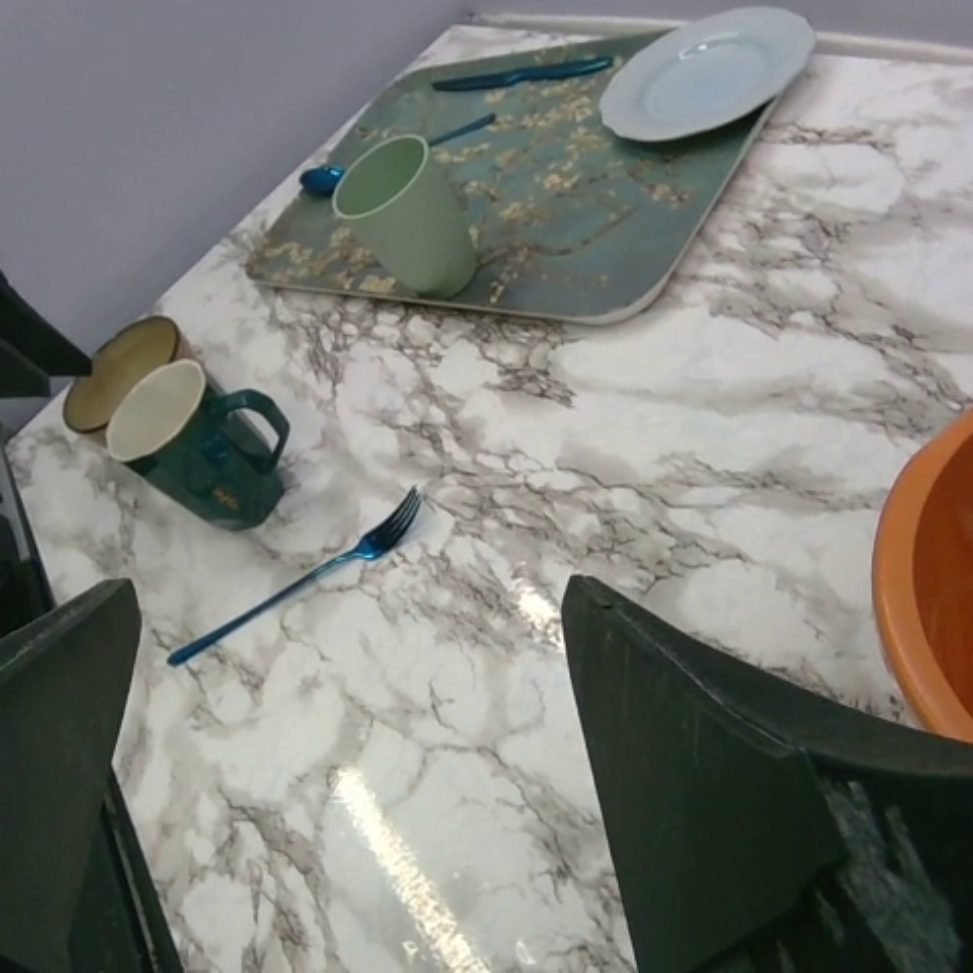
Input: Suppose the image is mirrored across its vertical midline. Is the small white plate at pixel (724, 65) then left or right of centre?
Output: left
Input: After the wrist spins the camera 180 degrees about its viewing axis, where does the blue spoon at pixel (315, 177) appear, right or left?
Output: right
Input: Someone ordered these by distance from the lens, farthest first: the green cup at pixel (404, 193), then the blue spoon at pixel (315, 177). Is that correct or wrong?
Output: wrong
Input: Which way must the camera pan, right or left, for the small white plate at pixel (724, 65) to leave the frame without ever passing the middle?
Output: left
